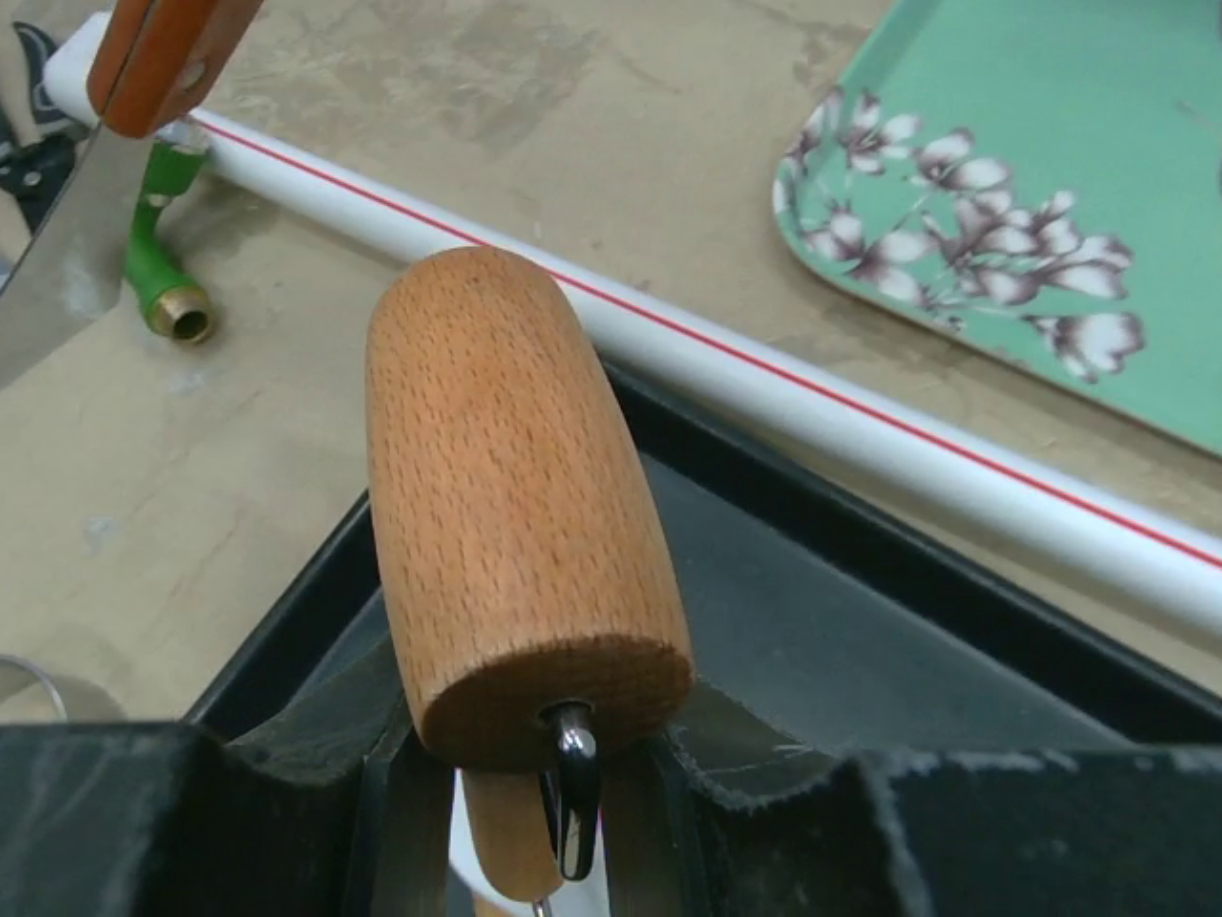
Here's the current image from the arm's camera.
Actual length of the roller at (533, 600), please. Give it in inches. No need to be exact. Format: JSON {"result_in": 3}
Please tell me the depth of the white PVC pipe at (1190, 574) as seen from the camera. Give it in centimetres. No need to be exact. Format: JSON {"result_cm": 22}
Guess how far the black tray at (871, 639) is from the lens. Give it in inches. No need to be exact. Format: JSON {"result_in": 10}
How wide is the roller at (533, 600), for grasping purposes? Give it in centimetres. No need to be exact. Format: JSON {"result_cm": 3}
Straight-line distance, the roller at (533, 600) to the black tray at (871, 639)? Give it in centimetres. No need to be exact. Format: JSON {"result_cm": 22}
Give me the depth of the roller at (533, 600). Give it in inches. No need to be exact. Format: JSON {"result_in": 3}
